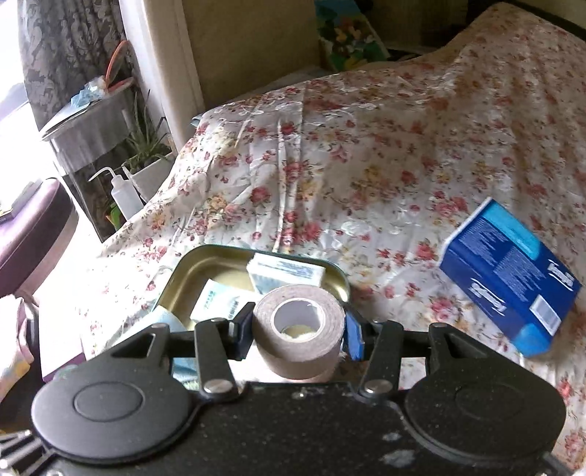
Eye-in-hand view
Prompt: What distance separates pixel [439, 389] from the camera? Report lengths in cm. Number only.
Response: 5.0

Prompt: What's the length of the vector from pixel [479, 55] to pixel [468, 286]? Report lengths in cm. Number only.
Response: 61.5

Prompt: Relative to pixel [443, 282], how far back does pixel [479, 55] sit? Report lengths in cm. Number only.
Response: 17.7

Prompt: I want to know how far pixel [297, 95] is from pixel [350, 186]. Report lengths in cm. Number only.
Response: 19.5

